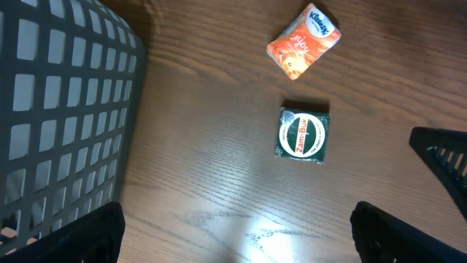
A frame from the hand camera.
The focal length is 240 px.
1. A card covers exactly one half of the image, left or right. Which half must it be if the orange Kleenex tissue pack is hidden?
(1) left
(2) right
2
2. Gust hitting the orange Kleenex tissue pack on its outward-facing side: would it move right or left in the photo?
(1) right
(2) left
2
